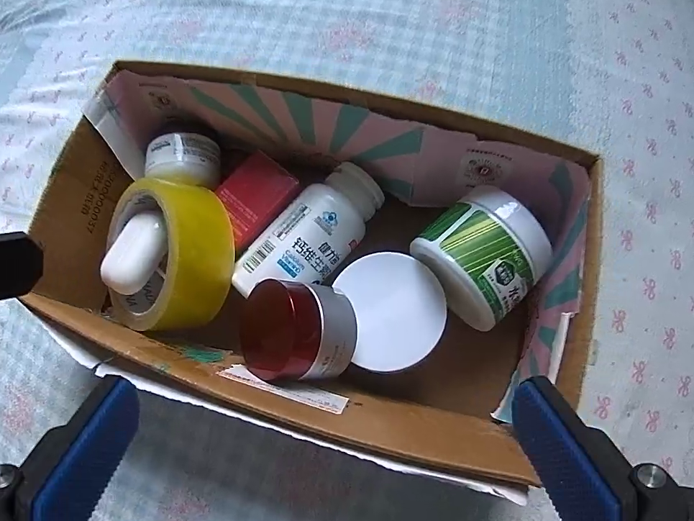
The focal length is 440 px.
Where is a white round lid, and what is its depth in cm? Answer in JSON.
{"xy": [394, 314], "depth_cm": 24.1}
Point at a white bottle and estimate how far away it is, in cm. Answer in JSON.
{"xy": [308, 232], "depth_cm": 25.8}
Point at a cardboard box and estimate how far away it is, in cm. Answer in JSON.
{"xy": [436, 428], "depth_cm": 20.8}
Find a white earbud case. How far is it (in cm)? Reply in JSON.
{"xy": [131, 249], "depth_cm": 25.4}
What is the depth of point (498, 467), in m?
0.164
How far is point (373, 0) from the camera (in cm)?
36.4
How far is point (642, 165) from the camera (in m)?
0.279
